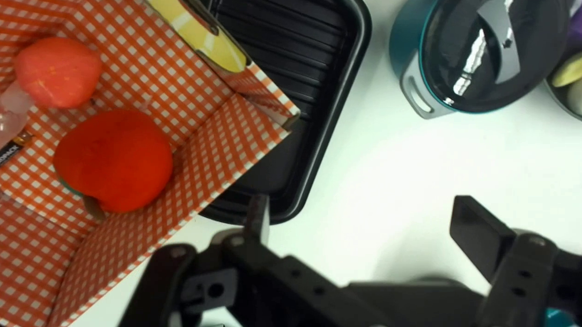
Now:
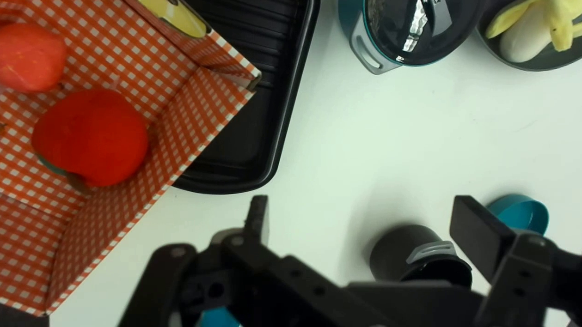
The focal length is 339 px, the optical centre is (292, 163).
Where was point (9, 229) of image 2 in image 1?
[22, 243]
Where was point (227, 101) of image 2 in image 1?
[259, 137]
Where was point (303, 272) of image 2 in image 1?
on the gripper
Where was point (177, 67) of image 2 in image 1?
[211, 92]
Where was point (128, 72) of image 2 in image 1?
[161, 93]
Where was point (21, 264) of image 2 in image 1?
[27, 283]
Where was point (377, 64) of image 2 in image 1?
[428, 108]
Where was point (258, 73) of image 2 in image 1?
[296, 111]
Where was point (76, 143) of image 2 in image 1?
[97, 167]
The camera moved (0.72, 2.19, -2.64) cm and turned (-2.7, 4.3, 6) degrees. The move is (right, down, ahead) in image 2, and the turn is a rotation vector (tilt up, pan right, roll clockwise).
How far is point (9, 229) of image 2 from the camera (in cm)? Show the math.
Match in image 1: (22, 243)
Lens distortion: small
Without the rotation = (22, 243) rotated by (2.7, -4.3, -6) degrees = (-9, 261)
Parallax in y = 261 - 229 = 32 px
Pixels from centre = 261 - 163 = 98 px
Depth = (focal length * move down - pixels from centre * move ahead) / parallax = (339 * 2.19 - 98 * (-2.64)) / 32 = (742.41 - (-258.72)) / 32 = 1001.13 / 32 = 31.3 cm
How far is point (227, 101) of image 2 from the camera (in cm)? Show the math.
Match in image 1: (259, 137)
Lens distortion: small
Without the rotation = (259, 137) rotated by (2.7, -4.3, -6) degrees = (229, 126)
Parallax in y = 126 - 101 = 25 px
Pixels from centre = 126 - 163 = -37 px
Depth = (focal length * move down - pixels from centre * move ahead) / parallax = (339 * 2.19 - (-37) * (-2.64)) / 25 = (742.41 - 97.68) / 25 = 644.73 / 25 = 25.8 cm
